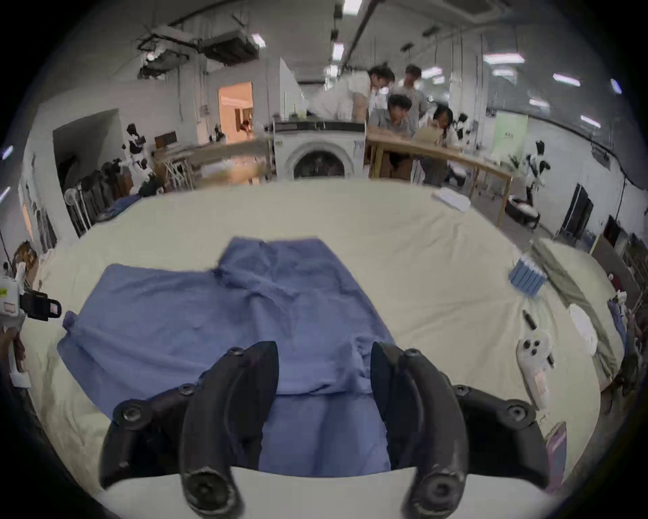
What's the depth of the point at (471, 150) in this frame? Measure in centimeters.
261.5 cm.

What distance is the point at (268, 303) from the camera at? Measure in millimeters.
225 mm.

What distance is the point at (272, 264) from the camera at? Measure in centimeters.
27.0 cm.

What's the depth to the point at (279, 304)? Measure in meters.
0.232 m.

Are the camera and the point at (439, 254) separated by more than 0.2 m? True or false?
True.

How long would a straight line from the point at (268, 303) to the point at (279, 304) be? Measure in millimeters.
14 mm.

